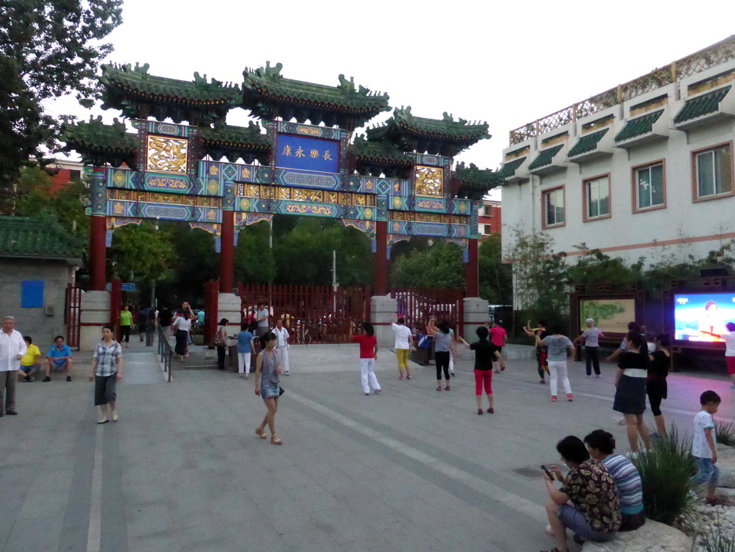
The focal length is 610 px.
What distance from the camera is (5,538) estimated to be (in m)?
4.95

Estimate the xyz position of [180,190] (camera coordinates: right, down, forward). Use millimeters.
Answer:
(-5903, -2693, 19115)

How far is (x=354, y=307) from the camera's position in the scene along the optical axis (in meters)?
20.6

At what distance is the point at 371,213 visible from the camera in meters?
21.8

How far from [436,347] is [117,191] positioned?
11.1 m

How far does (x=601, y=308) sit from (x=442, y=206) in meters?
6.69

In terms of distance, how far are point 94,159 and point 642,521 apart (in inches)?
711

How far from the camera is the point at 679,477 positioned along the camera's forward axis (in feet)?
16.7

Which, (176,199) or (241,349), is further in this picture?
(176,199)

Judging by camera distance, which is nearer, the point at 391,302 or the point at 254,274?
the point at 391,302

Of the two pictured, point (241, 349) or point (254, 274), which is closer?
point (241, 349)

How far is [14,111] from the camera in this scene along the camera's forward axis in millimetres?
9610

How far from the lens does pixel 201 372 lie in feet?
55.4

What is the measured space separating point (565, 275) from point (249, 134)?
1280 cm

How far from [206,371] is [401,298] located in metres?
7.51

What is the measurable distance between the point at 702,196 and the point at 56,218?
67.3 feet

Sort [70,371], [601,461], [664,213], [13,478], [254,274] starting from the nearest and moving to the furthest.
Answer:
[601,461] → [13,478] → [70,371] → [664,213] → [254,274]

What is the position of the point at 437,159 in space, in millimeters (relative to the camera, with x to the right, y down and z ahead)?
(2640, -4395, 23026)

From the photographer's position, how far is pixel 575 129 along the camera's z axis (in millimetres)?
25970

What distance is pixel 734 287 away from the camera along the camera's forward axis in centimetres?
1592

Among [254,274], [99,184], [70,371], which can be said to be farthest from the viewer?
[254,274]

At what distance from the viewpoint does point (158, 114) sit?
63.6 feet

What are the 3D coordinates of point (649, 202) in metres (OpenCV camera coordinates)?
(10.42, -2.73, 22.59)
